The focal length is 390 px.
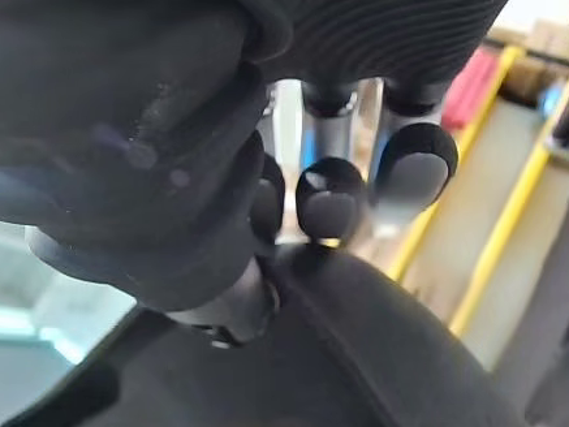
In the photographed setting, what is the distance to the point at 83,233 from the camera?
0.06m

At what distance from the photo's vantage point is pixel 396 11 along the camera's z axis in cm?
7.0

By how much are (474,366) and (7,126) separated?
0.11m

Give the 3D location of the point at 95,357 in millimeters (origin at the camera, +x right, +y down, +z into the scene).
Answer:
(-70, 54, 140)

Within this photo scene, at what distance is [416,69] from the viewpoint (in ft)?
0.30

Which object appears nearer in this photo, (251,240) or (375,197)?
(251,240)

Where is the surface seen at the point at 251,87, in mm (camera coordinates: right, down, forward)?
(-5, -20, 65)

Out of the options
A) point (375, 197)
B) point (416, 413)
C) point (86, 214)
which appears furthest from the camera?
point (375, 197)

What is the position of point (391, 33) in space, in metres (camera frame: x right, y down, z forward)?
(0.019, -0.033, 0.076)

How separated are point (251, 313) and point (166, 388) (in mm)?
65

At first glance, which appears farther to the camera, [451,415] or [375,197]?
[375,197]

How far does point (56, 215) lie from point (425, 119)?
0.316 ft

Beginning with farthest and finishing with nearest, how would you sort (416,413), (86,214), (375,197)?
(375,197), (416,413), (86,214)

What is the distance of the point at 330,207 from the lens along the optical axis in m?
0.12

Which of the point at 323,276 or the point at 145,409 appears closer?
the point at 323,276

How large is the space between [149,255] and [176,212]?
1.0cm

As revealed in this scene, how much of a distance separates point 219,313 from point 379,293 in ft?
0.14

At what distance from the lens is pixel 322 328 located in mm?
89

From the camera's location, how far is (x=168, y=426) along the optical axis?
0.14 m

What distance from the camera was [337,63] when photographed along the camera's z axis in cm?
8.7

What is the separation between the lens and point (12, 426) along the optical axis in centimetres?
15.6

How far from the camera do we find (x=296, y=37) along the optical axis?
7.6cm
